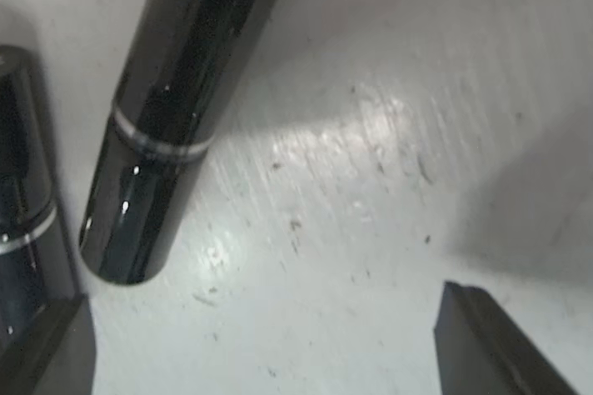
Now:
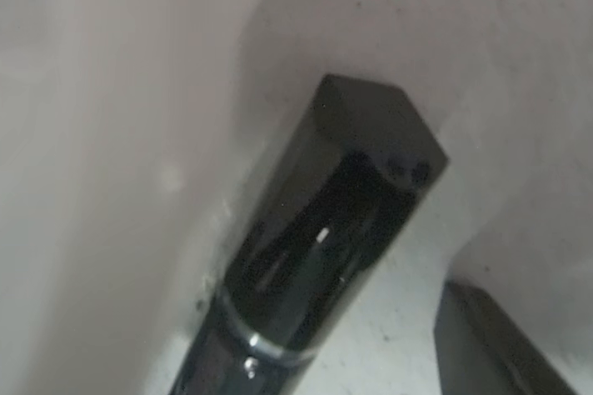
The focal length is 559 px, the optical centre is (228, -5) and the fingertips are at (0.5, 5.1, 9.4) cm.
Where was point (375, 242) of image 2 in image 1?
[233, 35]
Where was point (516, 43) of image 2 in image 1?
out of view
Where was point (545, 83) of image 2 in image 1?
out of view
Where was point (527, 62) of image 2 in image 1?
out of view
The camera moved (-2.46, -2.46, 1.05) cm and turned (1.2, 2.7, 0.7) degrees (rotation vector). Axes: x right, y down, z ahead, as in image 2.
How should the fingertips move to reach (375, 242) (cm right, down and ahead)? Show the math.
In image 1: (233, 35)
Lens distortion: small
With the camera's turn undone = (233, 35) rotated by (-1.2, -2.7, -0.7) degrees = (207, 47)
Shift in y = 47 - 242 = -195 px
Pixels from centre = 47 - (-5) = 52 px
Depth = (focal length * move down - pixels from centre * move ahead) / shift = (559 * (-2.46) - 52 * 1.05) / (-195) = (-1375.14 - 54.6) / (-195) = -1429.74 / (-195) = 7.3 cm
Right of the camera ~ 1.9 cm
Down from the camera ~ 3.0 cm
From the fingertips = (right, down, depth) - fingertips = (1.9, 3.0, 7.3) - (0.5, 5.1, 9.4) = (1.4, -2.1, -2.1) cm
If I closed now, would that point be between the fingertips? no
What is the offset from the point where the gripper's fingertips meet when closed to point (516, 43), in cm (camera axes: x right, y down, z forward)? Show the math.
In image 1: out of view, so can't triangulate
Depth by eye ~ 8.1 cm
Right of the camera = (x - centre x) * depth / focal length = (516 - 228) * 8.1 / 559 = 4.2 cm
Down from the camera = (y - centre y) * depth / focal length = (43 - (-5)) * 8.1 / 559 = 0.7 cm
From the fingertips = (right, down, depth) - fingertips = (4.2, 0.7, 8.1) - (0.5, 5.1, 9.4) = (3.7, -4.4, -1.3) cm
If I closed now, would that point be between the fingertips? no
